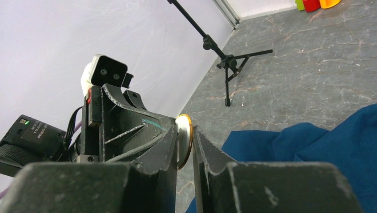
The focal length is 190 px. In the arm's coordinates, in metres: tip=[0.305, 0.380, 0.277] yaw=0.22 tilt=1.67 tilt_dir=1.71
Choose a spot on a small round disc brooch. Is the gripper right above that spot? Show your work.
Small round disc brooch: at (183, 143)
Where the gripper would land: (185, 128)
Gap right in the picture ≈ -0.002 m
Gap up in the picture ≈ -0.013 m
Picture right, in the arm's axes = (cos(yaw), sin(yaw)) = (cos(0.22), sin(0.22)) = (0.976, 0.218)
Picture up, in the arm's axes = (-sin(yaw), cos(yaw)) = (-0.218, 0.976)
Move = gap right × picture right + gap up × picture up = -0.002 × (0.976, 0.218) + (-0.013) × (-0.218, 0.976) = (0.001, -0.013) m
Goal = tip + move = (0.305, 0.380) + (0.001, -0.013) = (0.306, 0.367) m
Length of the move = √(0.001² + (-0.013)²) = 0.013 m
Lined up (within 0.02 m)? 0.013 < 0.02, so yes
